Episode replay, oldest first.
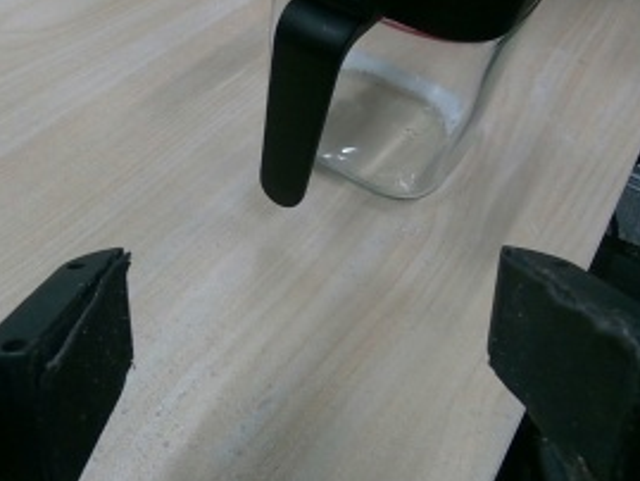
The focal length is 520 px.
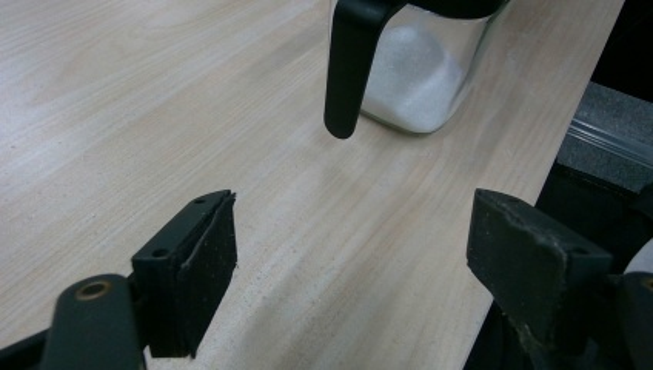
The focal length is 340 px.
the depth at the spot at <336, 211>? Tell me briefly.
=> Close to 6.1 inches.
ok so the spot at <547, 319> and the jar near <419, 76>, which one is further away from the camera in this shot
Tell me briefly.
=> The jar near <419, 76>, by depth.
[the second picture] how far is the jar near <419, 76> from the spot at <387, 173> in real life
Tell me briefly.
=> About 1.9 inches.
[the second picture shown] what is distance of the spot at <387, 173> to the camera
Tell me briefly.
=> Roughly 6.6 inches.
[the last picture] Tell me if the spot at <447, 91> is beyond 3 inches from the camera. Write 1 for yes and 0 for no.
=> 1
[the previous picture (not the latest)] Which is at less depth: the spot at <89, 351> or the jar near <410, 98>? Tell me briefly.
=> The spot at <89, 351> is closest.
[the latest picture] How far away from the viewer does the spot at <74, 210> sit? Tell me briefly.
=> About 5.8 inches from the camera.
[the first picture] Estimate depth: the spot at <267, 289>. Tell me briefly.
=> I'd say 6.5 inches.
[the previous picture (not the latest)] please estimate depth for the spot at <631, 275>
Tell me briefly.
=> Its depth is about 12.8 inches.
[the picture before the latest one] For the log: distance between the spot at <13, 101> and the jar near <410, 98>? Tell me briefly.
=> Straight line: 6.2 inches.
